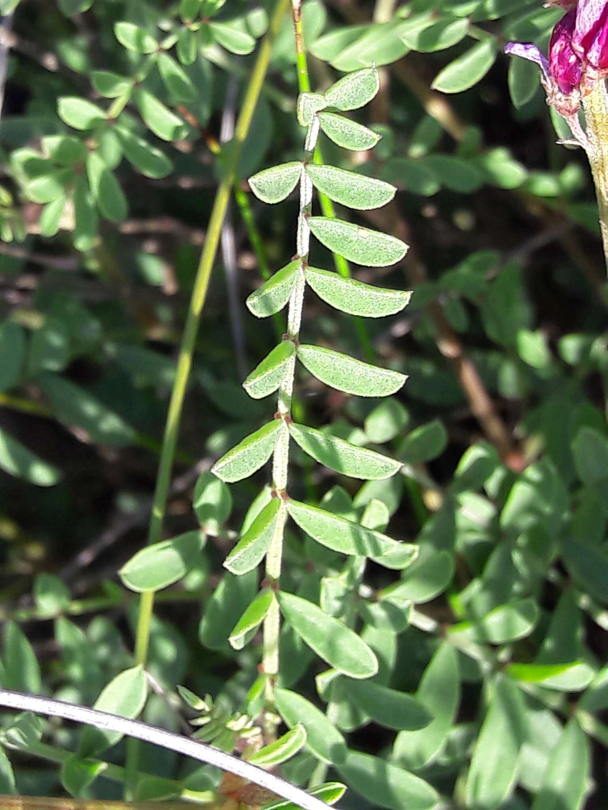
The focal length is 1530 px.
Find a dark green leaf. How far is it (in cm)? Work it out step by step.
Pixel: (328, 636)
Edge pixels: (276, 595), (375, 674)
Size in the image = sqrt((375 - 276)^2 + (674 - 595)^2) = 127 px
True size: about 1.3 cm
Distance = focal length * true size / size in the image = 1530 * 1.3 / 127 = 15.7 cm
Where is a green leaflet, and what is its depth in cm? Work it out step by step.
Pixel: (437, 704)
Edge pixels: (413, 768), (453, 648)
Size in the image = sqrt((453 - 413)^2 + (768 - 648)^2) = 126 px
True size: about 1.5 cm
Distance = focal length * true size / size in the image = 1530 * 1.5 / 126 = 18.2 cm
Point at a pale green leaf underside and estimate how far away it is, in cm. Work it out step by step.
Pixel: (343, 454)
Edge pixels: (289, 432), (394, 474)
Size in the image = sqrt((394 - 289)^2 + (474 - 432)^2) = 113 px
True size: about 1.1 cm
Distance = focal length * true size / size in the image = 1530 * 1.1 / 113 = 14.9 cm
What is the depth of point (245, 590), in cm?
17.0
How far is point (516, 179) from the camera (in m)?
0.21
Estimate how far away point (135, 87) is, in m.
0.19
